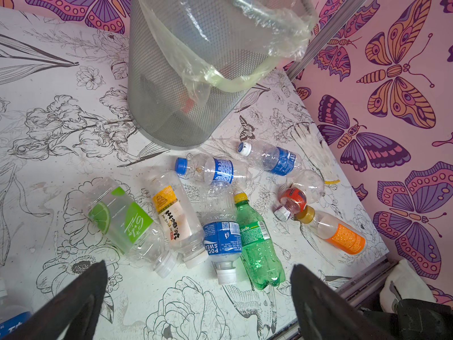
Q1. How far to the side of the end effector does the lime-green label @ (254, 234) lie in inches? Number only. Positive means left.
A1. -3.9

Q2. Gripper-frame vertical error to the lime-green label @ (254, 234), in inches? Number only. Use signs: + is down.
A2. 6.7

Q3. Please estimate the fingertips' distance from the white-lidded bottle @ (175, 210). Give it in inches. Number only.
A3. 8.6

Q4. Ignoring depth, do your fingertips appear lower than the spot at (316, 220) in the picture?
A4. yes

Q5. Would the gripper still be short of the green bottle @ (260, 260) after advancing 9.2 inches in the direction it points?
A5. no

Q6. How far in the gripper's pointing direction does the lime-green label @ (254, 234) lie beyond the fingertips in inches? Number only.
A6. 7.6

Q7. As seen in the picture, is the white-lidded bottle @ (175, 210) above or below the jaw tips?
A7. above

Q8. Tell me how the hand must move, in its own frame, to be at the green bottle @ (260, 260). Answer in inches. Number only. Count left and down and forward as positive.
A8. -4.2, 7.7, 6.4

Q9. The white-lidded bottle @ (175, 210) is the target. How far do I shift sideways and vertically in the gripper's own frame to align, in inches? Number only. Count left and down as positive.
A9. 1.5, 4.4

